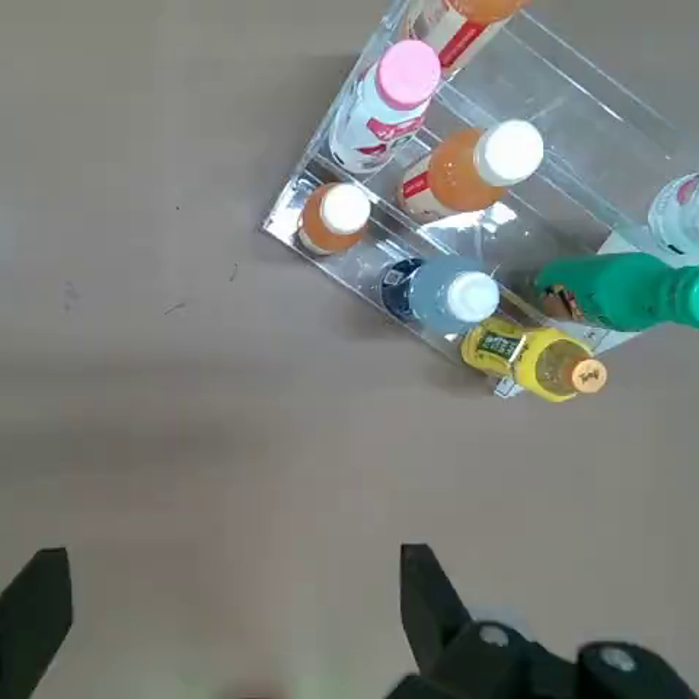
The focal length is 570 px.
If this photo were rotated 90 degrees counterclockwise, would the yellow bottle at (549, 363) end up nearer the top or bottom? Return JSON. -> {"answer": "top"}
Taking rightward in the camera view as positive, is the sideways position of the drink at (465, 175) minus that of the gripper positive or negative? Return JSON. -> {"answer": "positive"}
